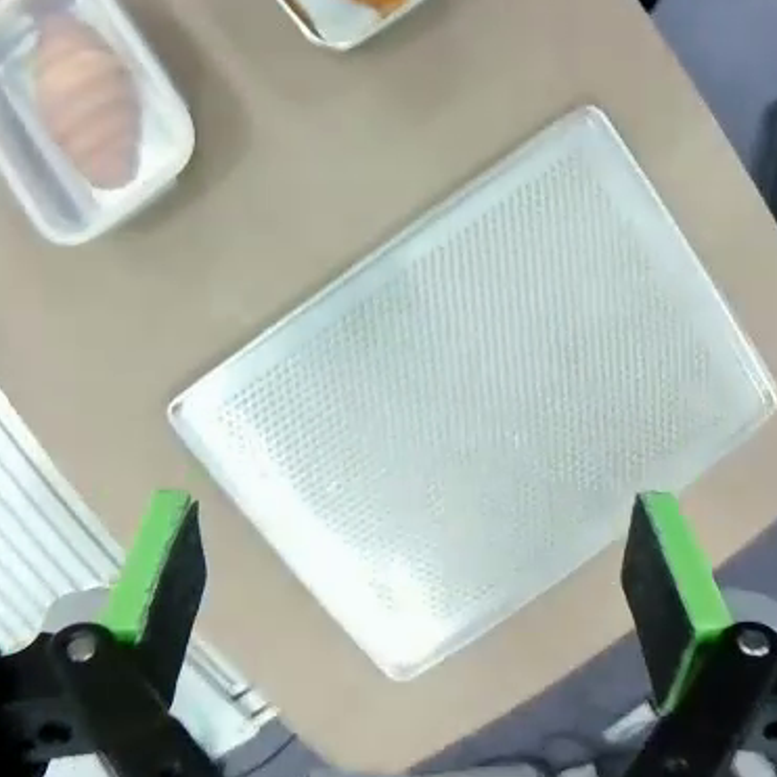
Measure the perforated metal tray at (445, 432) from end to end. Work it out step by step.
Real size ≈ 40.6 cm
Endpoints: (280, 552), (691, 253)
Size in the image = √((691 − 280)² + (552 − 253)²) = 508 px
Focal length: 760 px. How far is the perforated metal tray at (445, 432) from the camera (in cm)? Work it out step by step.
Distance = focal length × real size ÷ size in the image = 760 × 40.6 ÷ 508 = 60.7 cm
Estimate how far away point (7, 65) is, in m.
0.52
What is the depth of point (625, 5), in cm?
55.4
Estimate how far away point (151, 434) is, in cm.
56.3
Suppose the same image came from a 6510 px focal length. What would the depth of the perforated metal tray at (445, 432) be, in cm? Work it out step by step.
Distance = focal length × real size ÷ size in the image = 6510 × 40.6 ÷ 508 = 520.3 cm
